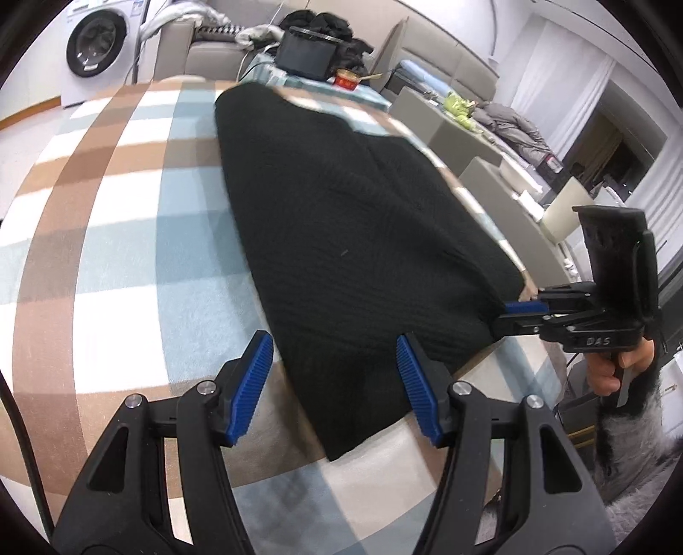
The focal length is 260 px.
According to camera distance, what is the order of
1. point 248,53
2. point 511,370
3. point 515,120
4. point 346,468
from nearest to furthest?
point 346,468 < point 511,370 < point 248,53 < point 515,120

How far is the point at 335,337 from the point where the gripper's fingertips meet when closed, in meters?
0.013

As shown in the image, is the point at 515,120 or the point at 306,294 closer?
the point at 306,294

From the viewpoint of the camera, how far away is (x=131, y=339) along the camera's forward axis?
5.05 inches

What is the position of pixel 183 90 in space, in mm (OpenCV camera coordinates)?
(-279, -330, 336)

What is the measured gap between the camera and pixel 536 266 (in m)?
0.419

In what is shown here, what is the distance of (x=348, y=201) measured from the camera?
7.86 inches

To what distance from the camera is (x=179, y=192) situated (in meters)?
0.211

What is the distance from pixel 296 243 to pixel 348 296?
47 millimetres

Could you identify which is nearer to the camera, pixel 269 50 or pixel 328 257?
pixel 328 257

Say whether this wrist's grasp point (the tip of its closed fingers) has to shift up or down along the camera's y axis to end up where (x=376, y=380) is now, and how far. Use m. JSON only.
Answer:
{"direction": "down", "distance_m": 0.029}

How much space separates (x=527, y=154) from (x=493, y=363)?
9.105ft

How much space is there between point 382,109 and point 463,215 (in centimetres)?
113.9

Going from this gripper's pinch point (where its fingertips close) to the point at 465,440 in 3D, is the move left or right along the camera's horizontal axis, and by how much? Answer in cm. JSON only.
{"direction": "right", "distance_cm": 3.3}

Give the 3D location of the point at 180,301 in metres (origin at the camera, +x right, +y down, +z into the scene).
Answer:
(-0.107, 0.021, 0.159)

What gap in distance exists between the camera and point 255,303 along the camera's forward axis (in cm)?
18.3

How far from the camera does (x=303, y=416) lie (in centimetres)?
14.7

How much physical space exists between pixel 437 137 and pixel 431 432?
3.296ft

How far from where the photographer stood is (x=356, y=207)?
199 mm

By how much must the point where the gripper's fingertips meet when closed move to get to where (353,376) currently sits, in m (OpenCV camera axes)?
(0.010, 0.024, 0.008)

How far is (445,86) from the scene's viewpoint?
226.2 cm

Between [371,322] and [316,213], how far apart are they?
0.274 ft

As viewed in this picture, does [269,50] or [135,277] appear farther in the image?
[269,50]

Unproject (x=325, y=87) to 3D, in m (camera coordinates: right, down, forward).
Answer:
(-0.049, -0.824, 0.978)

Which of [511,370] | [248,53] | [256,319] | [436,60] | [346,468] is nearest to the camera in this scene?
[346,468]

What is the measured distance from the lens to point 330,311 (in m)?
0.151

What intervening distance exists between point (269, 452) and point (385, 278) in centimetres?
13.6
